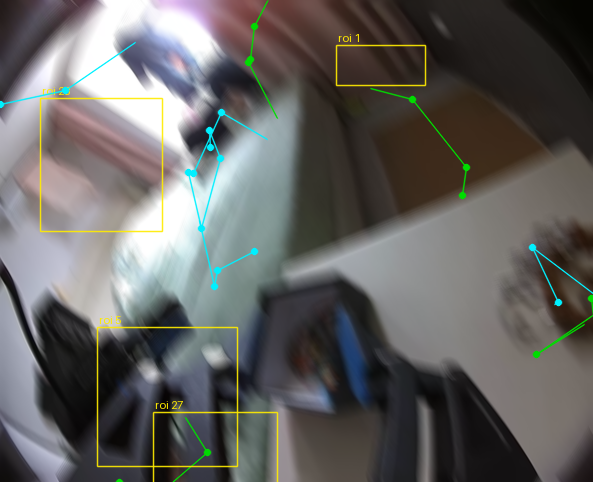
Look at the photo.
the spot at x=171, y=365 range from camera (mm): 479
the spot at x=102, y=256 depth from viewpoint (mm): 1511
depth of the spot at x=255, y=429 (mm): 223
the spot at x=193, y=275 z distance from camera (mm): 598
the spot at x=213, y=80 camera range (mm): 1042
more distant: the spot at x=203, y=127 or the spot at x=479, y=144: spot at x=203, y=127
